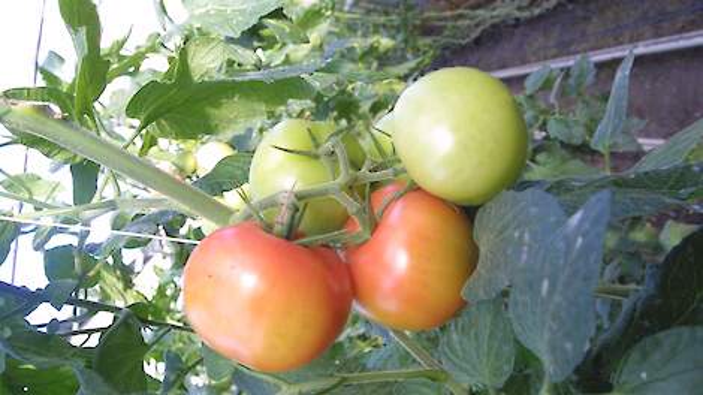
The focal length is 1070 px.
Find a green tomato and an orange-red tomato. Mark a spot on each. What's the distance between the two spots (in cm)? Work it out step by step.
Green tomato: at (461, 135), depth ≈ 46.9 cm
Orange-red tomato: at (265, 298), depth ≈ 46.4 cm
Offset across the image ≈ 11.1 cm
Depth offset = 46.9 - 46.4 = 0.5 cm
Straight-line distance = √(offset across the image² + depth offset²) = √(11.1² + 0.5²) = 11.1 cm
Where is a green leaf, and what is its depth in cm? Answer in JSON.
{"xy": [561, 289], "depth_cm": 39.0}
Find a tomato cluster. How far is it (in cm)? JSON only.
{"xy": [400, 247], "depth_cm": 48.4}
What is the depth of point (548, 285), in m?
0.40
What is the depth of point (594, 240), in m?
0.38
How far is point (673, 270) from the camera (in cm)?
46.9
